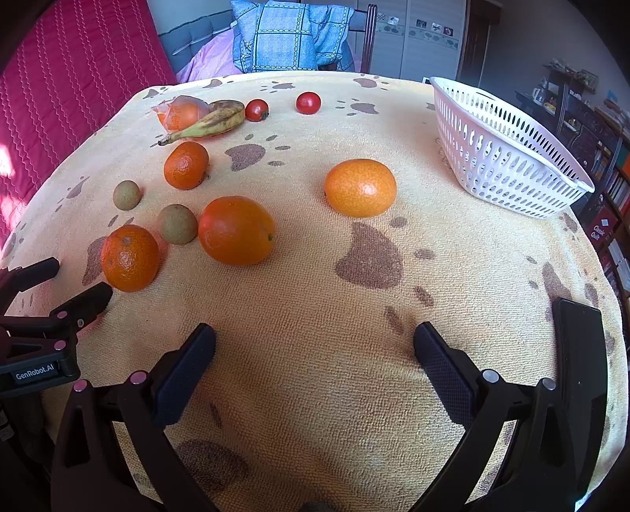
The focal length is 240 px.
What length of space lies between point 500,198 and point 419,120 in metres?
0.176

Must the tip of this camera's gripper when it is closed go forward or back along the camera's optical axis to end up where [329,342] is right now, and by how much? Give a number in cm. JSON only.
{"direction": "back", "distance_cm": 2.0}

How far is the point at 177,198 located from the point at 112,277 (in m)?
0.090

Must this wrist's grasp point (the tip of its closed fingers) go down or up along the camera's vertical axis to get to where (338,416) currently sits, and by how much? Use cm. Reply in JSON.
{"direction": "down", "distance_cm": 3.2}

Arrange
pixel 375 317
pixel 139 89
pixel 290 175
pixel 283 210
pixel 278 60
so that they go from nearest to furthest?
pixel 375 317 < pixel 283 210 < pixel 290 175 < pixel 278 60 < pixel 139 89

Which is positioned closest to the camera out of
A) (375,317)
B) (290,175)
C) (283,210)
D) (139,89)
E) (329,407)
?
(329,407)

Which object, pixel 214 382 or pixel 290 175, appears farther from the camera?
pixel 290 175

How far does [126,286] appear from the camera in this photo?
0.107m

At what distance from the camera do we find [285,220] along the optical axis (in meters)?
0.154

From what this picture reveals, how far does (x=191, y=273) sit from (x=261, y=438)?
0.098 metres

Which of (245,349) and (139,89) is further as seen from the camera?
(139,89)

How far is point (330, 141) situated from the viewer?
213mm

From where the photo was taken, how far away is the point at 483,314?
113 mm

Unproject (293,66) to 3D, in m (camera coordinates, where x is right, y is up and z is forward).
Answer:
(-0.056, 0.564, 0.545)

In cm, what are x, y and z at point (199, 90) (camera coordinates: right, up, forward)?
(-22.2, 33.0, 35.4)

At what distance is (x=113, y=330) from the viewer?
0.107 meters

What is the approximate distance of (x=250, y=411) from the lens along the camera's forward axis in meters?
0.089

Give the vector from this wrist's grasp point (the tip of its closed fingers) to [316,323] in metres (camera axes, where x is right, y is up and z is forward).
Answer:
(0.001, 0.005, -0.014)

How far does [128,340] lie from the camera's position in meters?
0.105

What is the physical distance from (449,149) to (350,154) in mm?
89

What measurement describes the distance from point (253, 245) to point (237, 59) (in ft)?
2.806

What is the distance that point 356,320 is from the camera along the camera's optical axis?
11.5cm

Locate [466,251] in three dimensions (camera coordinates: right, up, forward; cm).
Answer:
(10.3, 0.5, 13.8)

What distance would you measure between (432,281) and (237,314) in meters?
0.108

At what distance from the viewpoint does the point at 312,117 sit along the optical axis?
249 millimetres

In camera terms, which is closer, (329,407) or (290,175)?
(329,407)

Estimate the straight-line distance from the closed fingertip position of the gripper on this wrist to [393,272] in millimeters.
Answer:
53
